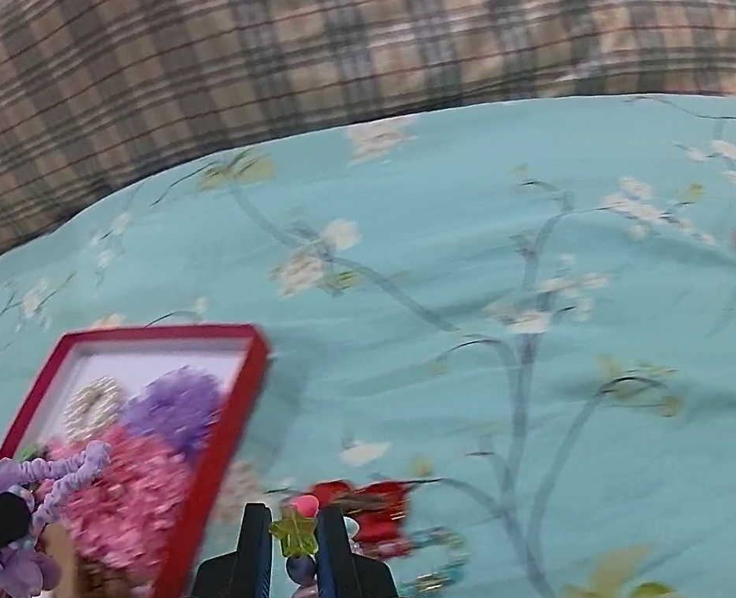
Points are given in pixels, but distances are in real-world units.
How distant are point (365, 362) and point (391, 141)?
0.211 metres

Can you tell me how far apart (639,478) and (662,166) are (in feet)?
0.801

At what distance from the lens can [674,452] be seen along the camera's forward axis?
0.621 ft

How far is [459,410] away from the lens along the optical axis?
0.844 feet

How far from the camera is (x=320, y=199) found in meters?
0.394

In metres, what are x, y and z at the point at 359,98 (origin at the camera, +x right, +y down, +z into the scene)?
(-0.002, -0.191, 0.432)

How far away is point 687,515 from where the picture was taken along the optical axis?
0.166m

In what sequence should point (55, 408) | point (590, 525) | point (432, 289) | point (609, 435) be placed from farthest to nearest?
point (55, 408) → point (432, 289) → point (609, 435) → point (590, 525)

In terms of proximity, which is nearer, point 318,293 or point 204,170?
point 318,293

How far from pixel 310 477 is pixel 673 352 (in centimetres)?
21.7

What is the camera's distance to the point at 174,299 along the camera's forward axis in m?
0.377

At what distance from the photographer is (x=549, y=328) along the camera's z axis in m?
0.268

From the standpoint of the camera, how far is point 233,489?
0.258m

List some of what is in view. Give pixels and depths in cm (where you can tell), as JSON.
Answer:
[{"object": "red ornament", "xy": [373, 507], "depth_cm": 22.8}, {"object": "colourful bead bracelet", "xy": [296, 536]}, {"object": "box", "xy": [232, 421], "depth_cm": 27.3}, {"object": "teal floral bedspread", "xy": [513, 406], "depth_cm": 24.4}]

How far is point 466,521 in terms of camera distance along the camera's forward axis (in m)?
0.208

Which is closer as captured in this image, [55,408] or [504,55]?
[55,408]

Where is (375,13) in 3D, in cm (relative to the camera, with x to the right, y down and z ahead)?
(1.8, -26.9, 39.7)

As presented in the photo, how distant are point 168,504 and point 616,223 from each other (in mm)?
322
